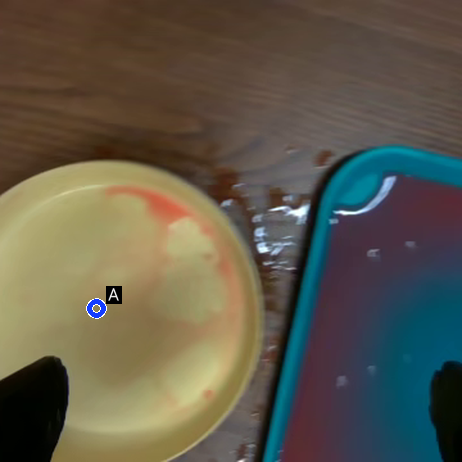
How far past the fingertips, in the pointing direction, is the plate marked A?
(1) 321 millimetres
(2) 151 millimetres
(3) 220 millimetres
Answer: 2
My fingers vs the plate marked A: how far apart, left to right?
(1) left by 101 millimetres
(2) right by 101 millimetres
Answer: 1
